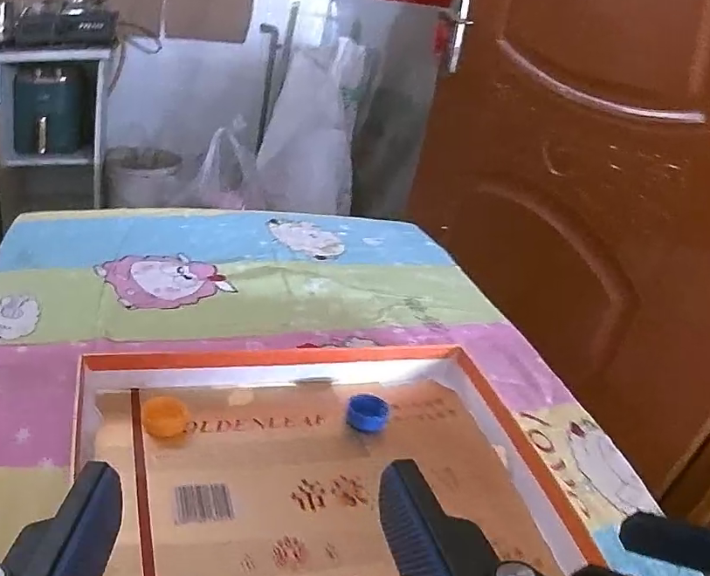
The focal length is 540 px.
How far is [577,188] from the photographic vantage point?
0.783 metres

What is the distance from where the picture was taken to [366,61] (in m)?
1.510

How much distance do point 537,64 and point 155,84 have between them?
4.929 feet

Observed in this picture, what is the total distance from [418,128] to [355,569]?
60.49 inches

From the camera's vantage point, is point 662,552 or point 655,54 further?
point 655,54

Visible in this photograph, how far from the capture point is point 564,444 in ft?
1.366

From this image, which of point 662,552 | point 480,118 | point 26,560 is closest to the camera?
point 26,560

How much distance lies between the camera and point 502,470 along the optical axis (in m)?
0.364

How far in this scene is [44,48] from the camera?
48.72 inches

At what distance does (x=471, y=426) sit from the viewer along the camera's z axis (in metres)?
0.397

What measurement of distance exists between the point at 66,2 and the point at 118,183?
66.0cm

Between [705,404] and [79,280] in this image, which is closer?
[79,280]

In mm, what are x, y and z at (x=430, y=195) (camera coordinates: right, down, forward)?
(169, -200, 1157)

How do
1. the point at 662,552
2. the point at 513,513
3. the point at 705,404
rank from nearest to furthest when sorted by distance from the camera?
the point at 662,552
the point at 513,513
the point at 705,404

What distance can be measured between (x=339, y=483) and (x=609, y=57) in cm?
72.2

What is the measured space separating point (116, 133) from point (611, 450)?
1.960 metres

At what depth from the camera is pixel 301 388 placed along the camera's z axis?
394mm

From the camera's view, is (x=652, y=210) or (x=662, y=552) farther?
(x=652, y=210)

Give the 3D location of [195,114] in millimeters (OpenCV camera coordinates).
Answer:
(-597, -685, 1947)

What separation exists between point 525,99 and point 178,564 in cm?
88.2

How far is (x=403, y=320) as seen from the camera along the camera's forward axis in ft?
1.722

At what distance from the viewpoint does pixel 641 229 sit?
67.4 cm

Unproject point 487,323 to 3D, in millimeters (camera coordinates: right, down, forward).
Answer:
(143, 36, 564)
